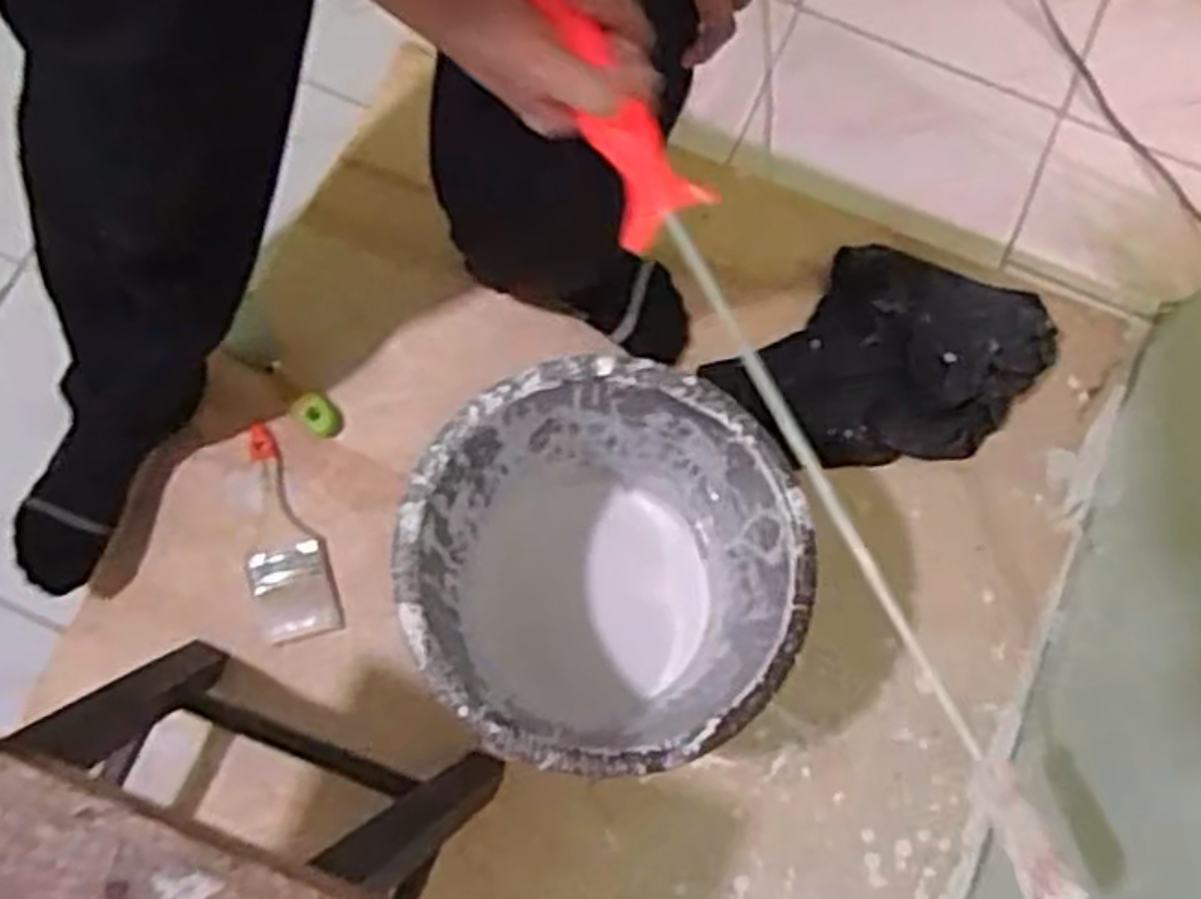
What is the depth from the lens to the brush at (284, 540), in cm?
108.5
